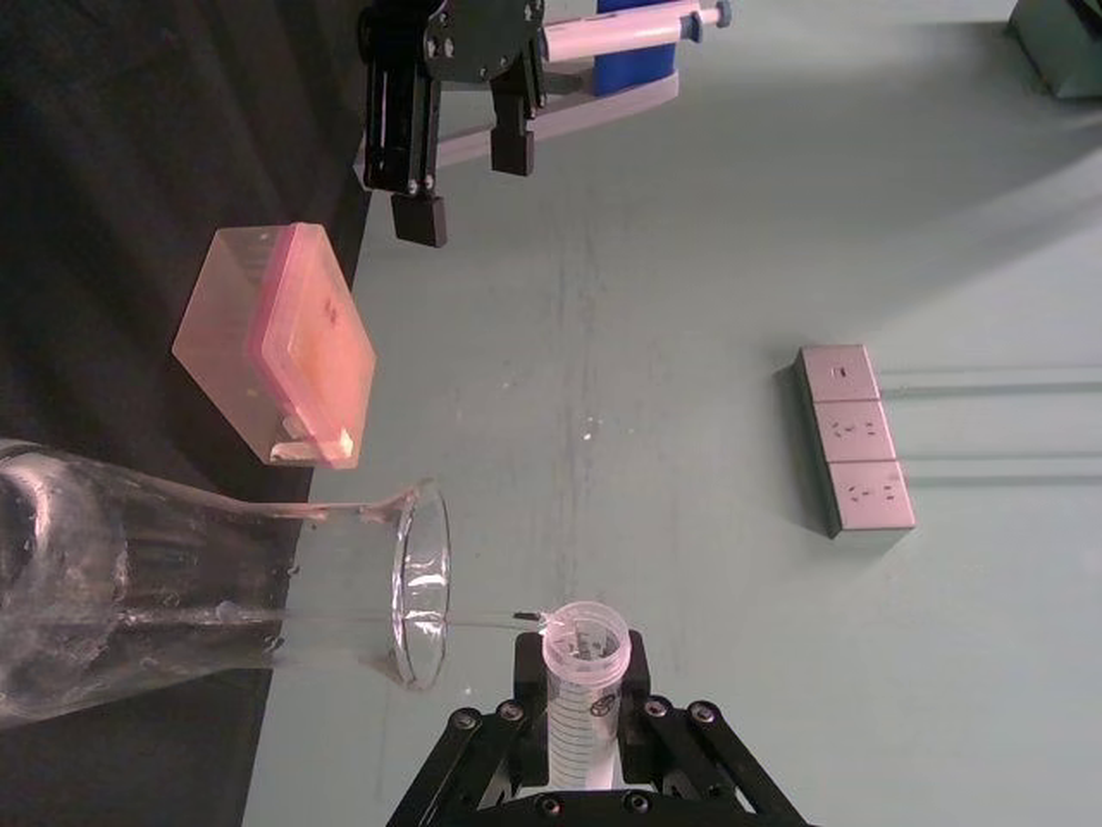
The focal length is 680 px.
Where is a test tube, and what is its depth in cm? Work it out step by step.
Position in the image: (588, 645)
Endpoints: (548, 695), (619, 695)
Apparent size = 619 - 548 = 71 px
Actual size: about 1.5 cm
Distance = focal length * actual size / apparent size = 680 * 1.5 / 71 = 14.4 cm
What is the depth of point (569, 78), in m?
0.583
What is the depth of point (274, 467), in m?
0.411
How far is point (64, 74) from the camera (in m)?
0.243
